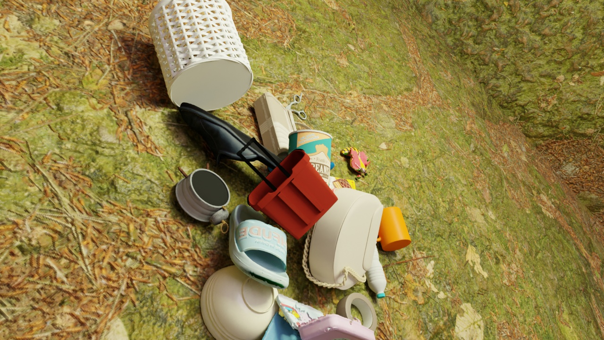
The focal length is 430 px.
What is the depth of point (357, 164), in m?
1.242
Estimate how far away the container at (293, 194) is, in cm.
82.4
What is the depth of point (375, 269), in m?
1.032
